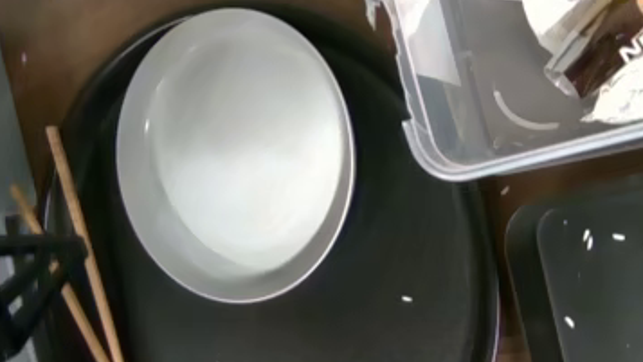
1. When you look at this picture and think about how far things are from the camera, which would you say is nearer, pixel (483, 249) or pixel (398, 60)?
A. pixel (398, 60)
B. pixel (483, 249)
A. pixel (398, 60)
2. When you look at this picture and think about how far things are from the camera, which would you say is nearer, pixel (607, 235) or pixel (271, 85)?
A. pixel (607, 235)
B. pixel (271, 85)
A. pixel (607, 235)
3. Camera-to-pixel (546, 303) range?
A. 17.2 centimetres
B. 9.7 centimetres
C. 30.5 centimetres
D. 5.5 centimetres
C. 30.5 centimetres
